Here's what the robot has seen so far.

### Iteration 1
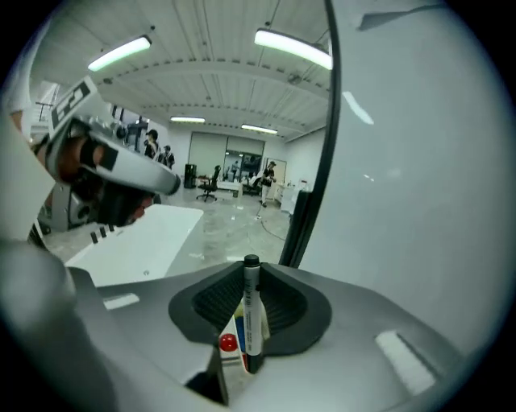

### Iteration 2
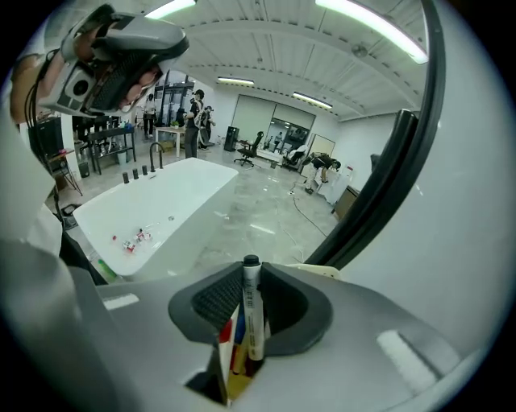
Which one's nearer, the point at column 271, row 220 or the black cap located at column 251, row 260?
the black cap located at column 251, row 260
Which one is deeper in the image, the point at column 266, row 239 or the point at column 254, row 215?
the point at column 254, row 215
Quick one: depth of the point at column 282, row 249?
approximately 4.8 ft
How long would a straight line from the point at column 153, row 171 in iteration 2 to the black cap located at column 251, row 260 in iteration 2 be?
approximately 4.7 ft
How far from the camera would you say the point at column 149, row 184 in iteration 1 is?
approximately 0.3 ft
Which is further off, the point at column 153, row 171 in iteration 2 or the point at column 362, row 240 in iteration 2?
the point at column 153, row 171 in iteration 2
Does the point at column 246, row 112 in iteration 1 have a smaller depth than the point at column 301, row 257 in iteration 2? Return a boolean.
false
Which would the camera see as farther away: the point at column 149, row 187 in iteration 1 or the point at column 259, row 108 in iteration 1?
the point at column 259, row 108 in iteration 1
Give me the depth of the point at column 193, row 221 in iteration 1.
approximately 4.2 ft
